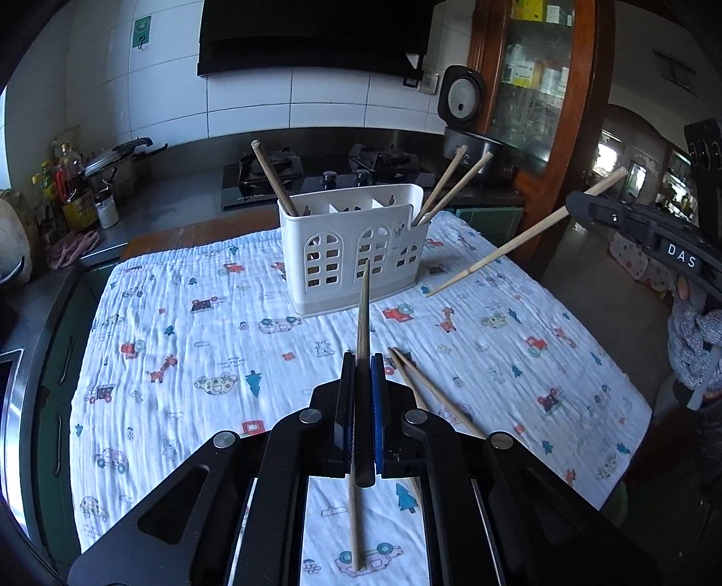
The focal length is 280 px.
Seen from the camera, of pixel (x=160, y=181) and pixel (x=530, y=391) the further one is pixel (x=160, y=181).
The depth of pixel (x=330, y=317) exceeds that of pixel (x=378, y=457) by 291mm.
In this photo, of pixel (x=540, y=94) and pixel (x=180, y=322), the one closer to the camera is pixel (x=180, y=322).
